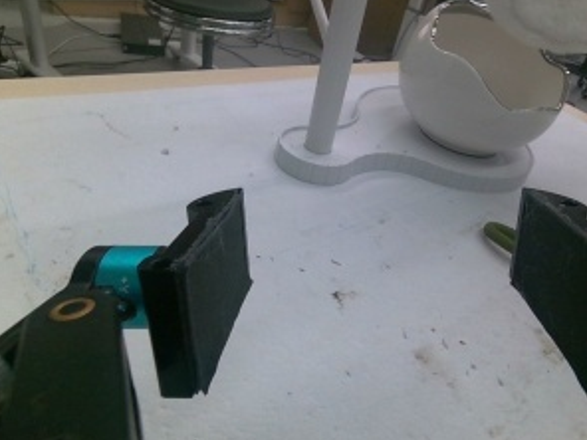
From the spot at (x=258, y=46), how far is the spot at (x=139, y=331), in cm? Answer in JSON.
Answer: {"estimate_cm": 242.6}
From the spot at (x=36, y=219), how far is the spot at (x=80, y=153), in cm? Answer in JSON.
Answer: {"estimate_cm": 6.4}
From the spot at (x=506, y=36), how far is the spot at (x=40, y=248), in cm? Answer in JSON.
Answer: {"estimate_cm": 37.9}
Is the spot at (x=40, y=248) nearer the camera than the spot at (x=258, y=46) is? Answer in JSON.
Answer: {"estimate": true}
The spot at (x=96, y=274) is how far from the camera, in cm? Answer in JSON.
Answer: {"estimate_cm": 8.4}
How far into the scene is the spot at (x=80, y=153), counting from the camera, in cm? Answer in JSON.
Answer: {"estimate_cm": 28.3}
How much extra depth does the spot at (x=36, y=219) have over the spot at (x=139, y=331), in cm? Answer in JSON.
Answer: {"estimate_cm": 4.2}
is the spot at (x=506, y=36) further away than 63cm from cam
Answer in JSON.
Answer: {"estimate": false}
